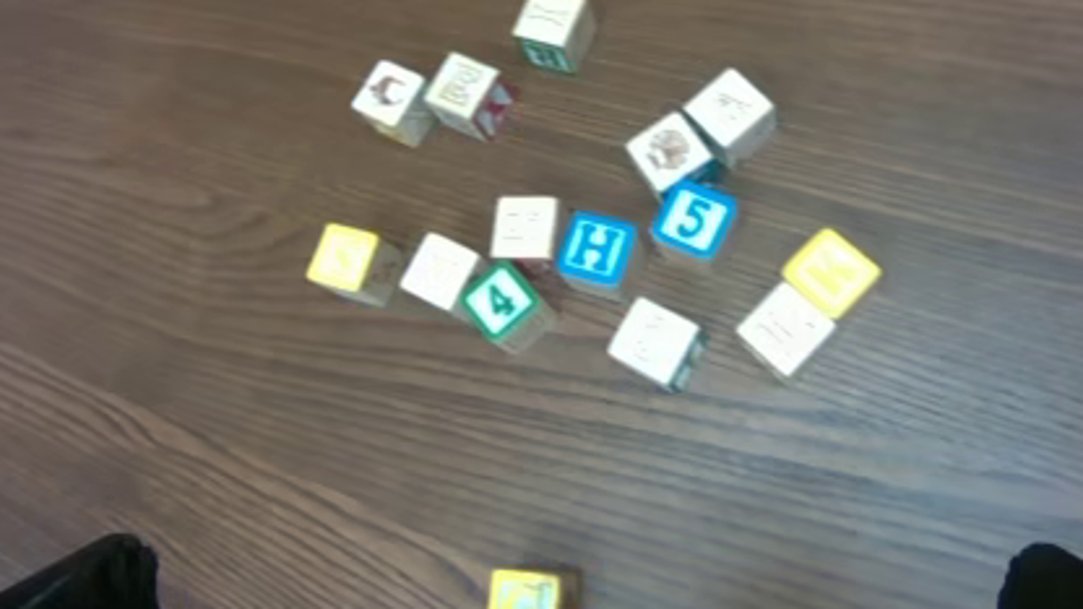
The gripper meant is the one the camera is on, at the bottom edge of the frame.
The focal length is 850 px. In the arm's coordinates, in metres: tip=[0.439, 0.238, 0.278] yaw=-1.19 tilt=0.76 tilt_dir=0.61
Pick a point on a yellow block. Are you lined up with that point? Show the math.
Yellow block: pixel (829, 269)
Where the gripper would land if lowered vertically: (743, 554)
Gap right in the picture: about 0.042 m
Gap up in the picture: about 0.116 m
Picture right, in the arm's axes = (cos(yaw), sin(yaw)) = (cos(-1.19), sin(-1.19)) = (0.372, -0.928)
Picture up, in the arm's axes = (-sin(yaw), cos(yaw)) = (0.928, 0.372)
Move = gap right * picture right + gap up * picture up = 0.042 * (0.372, -0.928) + 0.116 * (0.928, 0.372) = (0.123, 0.004) m
Goal = tip + move = (0.439, 0.238) + (0.123, 0.004) = (0.562, 0.242) m
Length of the move = sqrt(0.123^2 + 0.004^2) = 0.123 m
Lined up (within 0.02 m)? 0.123 >= 0.02, so no
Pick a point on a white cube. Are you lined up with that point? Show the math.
White cube: pixel (730, 110)
Where the gripper would land if lowered vertically: (743, 554)
Gap right in the picture: about 0.004 m
Gap up in the picture: about 0.196 m
Picture right, in the arm's axes = (cos(yaw), sin(yaw)) = (cos(-1.19), sin(-1.19)) = (0.372, -0.928)
Picture up, in the arm's axes = (-sin(yaw), cos(yaw)) = (0.928, 0.372)
Move = gap right * picture right + gap up * picture up = 0.004 * (0.372, -0.928) + 0.196 * (0.928, 0.372) = (0.183, 0.069) m
Goal = tip + move = (0.439, 0.238) + (0.183, 0.069) = (0.622, 0.307) m
Length of the move = sqrt(0.183^2 + 0.069^2) = 0.196 m
Lined up (within 0.02 m)? 0.196 >= 0.02, so no
